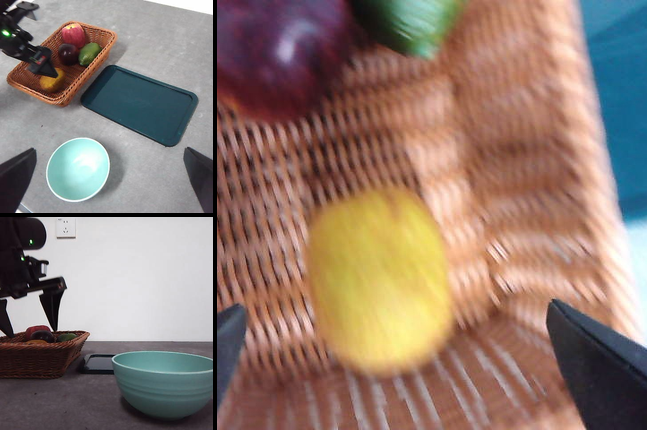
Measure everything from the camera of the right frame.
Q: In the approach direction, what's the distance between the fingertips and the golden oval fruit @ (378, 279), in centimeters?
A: 2.2 cm
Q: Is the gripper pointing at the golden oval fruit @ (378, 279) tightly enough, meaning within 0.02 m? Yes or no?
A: Yes
